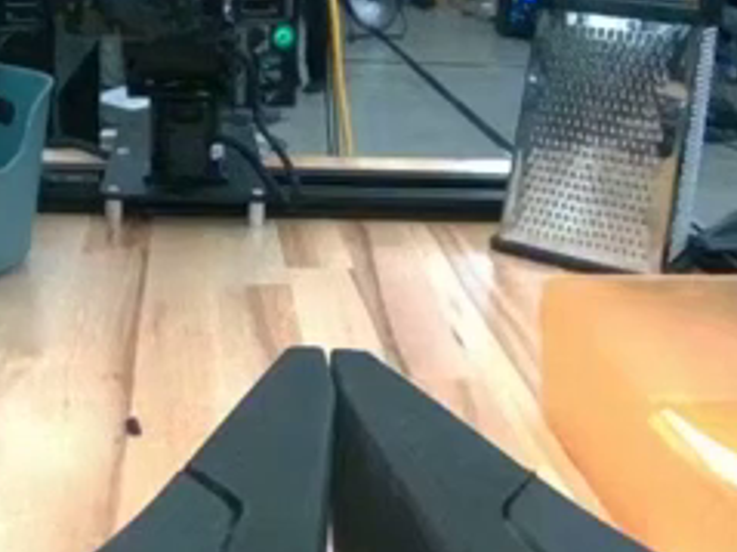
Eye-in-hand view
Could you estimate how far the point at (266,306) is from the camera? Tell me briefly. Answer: The depth is 61.1 centimetres.
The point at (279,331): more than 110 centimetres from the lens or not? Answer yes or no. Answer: No.
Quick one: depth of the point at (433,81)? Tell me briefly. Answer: 515.5 centimetres, roughly.
